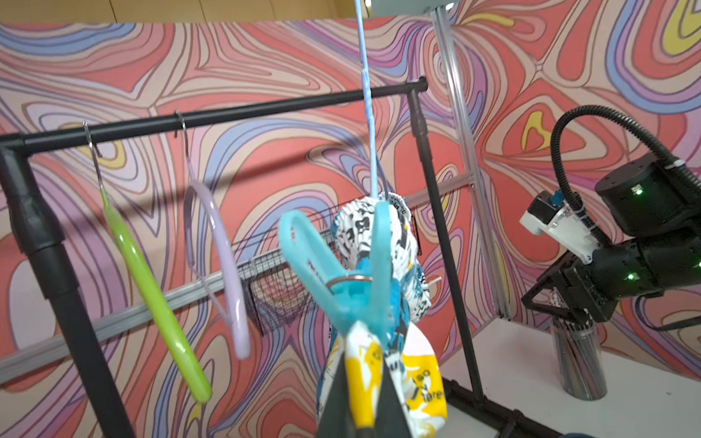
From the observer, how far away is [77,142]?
12.39 inches

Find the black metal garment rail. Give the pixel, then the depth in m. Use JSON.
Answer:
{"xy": [200, 116], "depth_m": 0.377}

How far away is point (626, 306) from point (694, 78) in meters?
0.496

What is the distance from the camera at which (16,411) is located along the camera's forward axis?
1.685 feet

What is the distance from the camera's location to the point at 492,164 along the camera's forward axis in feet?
3.088

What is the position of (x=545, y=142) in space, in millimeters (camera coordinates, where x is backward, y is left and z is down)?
(-788, -511, -189)

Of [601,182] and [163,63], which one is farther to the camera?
[163,63]

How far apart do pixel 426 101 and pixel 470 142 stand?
0.192 meters

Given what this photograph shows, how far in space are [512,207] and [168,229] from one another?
900 millimetres

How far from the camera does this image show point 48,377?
53.2 centimetres

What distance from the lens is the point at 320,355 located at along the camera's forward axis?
2.535 ft

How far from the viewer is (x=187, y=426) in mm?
634

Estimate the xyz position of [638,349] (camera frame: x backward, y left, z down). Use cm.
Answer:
(-76.8, -70.7, 29.8)

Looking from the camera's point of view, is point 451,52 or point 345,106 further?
point 451,52

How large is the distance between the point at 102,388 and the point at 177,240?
33.9 cm

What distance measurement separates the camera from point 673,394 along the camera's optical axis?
62.7 centimetres

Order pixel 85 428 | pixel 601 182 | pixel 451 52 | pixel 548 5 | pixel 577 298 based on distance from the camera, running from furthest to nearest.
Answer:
pixel 451 52
pixel 548 5
pixel 85 428
pixel 577 298
pixel 601 182

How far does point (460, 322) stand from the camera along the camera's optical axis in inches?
26.75
